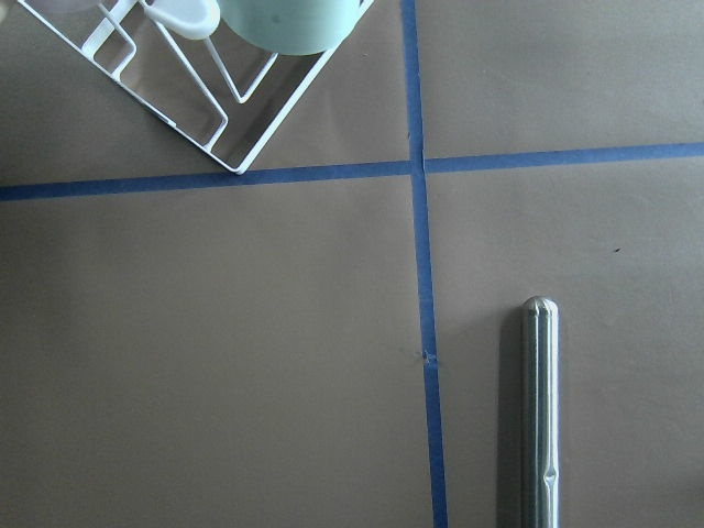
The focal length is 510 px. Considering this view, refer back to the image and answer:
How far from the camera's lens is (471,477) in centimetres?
35.5

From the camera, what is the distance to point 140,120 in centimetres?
34.7

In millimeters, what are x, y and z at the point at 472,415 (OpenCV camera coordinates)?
(83, 103, 355)

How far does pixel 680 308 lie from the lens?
0.358 meters

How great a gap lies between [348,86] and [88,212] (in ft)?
0.643

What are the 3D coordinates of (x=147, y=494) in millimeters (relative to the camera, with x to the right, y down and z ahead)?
(-140, 156, 349)

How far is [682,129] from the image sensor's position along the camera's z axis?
35.6 centimetres

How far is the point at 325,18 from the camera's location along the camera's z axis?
243 millimetres

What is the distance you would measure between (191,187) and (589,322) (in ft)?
0.949

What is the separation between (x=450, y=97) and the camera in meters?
0.352

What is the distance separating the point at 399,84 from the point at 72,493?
1.177ft

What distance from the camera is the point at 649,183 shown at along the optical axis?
356 millimetres

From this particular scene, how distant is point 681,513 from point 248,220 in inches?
14.48

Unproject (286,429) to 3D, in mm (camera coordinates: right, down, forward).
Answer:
(-45, 112, 352)

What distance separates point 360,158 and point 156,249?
152mm

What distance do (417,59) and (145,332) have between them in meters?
0.263

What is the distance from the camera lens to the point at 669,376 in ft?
1.176

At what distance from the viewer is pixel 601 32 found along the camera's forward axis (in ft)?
1.158
